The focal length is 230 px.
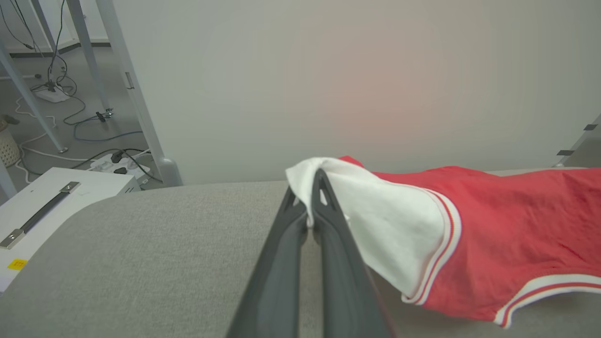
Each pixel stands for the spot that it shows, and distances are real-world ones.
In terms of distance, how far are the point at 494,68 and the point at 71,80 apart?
234.7cm

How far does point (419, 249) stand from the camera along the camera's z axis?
0.457ft

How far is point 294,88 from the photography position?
480 mm

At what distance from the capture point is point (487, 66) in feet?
1.56

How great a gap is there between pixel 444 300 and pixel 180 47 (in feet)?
1.70

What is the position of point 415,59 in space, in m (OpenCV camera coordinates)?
(0.235, -0.207, 0.458)

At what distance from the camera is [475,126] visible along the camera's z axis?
57.4cm

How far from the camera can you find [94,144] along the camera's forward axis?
101.0cm

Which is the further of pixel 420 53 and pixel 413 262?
pixel 420 53

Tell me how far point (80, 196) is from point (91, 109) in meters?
1.02

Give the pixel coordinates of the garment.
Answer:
(492,234)

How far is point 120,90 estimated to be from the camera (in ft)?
4.84

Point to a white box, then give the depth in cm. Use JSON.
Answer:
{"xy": [46, 197], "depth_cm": 53.4}

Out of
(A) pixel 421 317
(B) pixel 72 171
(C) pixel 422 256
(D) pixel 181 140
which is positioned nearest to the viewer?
(C) pixel 422 256

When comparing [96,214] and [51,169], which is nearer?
[96,214]

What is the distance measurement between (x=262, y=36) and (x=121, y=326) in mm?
445

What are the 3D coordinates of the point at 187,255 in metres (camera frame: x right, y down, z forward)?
(-0.125, 0.105, 0.251)

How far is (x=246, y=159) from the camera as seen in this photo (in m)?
0.59

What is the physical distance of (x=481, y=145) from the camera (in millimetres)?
613
